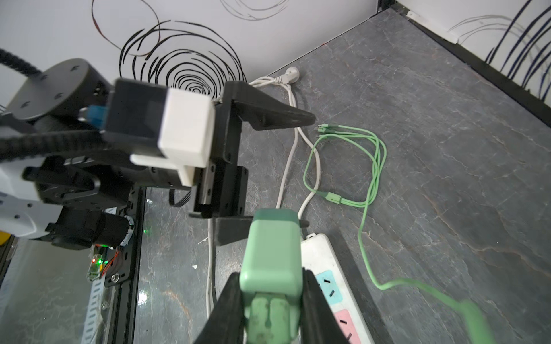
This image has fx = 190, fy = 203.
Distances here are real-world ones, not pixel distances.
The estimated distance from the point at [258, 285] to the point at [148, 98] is 91 millimetres.
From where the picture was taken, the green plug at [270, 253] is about 83 millimetres away.
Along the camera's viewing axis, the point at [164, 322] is 335 millimetres out.
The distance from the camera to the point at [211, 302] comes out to 319 millimetres.
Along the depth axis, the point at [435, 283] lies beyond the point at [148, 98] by 145 millimetres.
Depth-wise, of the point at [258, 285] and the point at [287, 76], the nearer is the point at [258, 285].
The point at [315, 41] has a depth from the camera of 533 millimetres.
